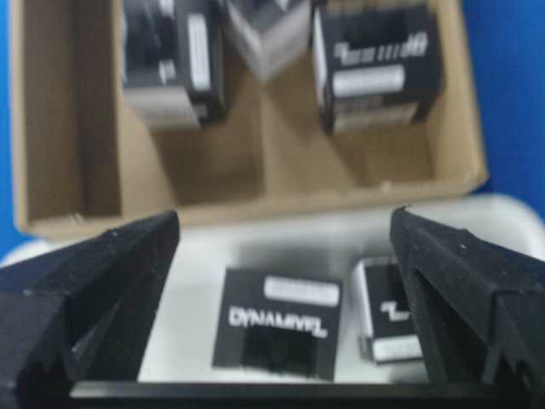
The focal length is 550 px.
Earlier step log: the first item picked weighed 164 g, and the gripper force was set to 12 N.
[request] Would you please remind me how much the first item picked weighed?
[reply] The first item picked weighed 164 g.
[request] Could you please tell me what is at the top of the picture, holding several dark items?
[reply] It is an open brown cardboard box.
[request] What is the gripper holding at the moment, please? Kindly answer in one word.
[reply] Nothing
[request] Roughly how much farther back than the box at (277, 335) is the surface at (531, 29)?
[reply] The surface at (531, 29) sits 7.6 centimeters further back.
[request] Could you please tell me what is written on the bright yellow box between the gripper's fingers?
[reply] That box is black, not yellow.
